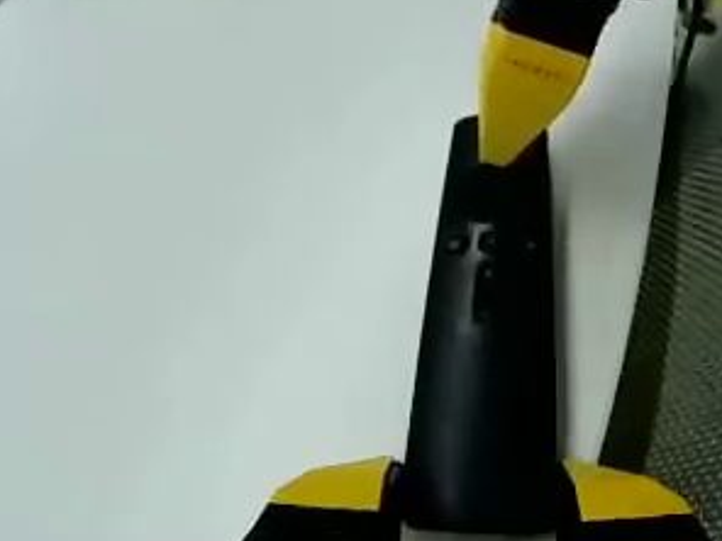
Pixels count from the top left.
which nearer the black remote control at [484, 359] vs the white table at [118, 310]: the black remote control
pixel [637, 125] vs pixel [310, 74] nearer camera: pixel [637, 125]
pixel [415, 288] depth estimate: 16.5 cm
